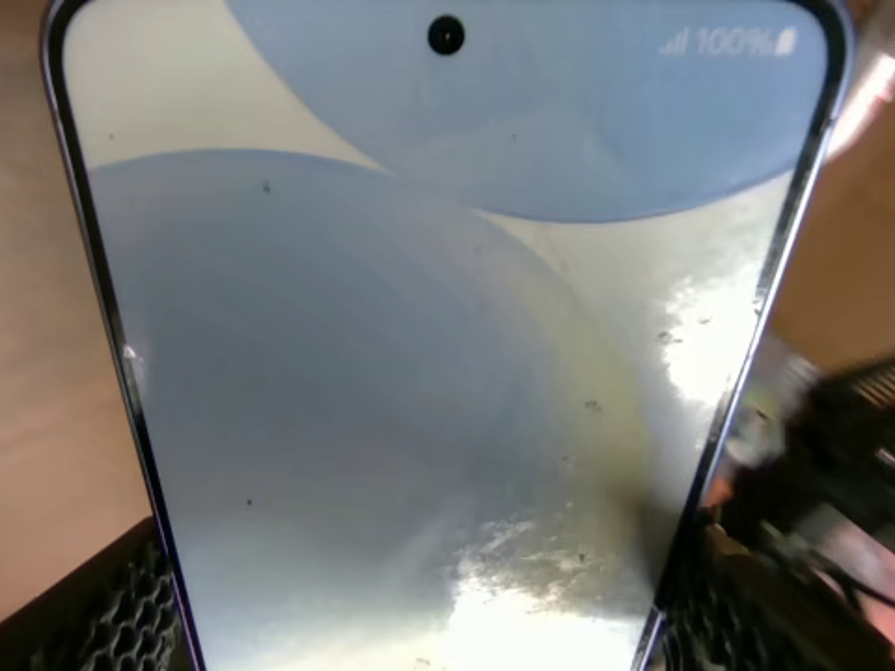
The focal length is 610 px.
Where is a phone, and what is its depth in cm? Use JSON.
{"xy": [440, 204], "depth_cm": 6.2}
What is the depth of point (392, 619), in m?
0.092
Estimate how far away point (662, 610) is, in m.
0.091
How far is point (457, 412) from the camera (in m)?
0.074
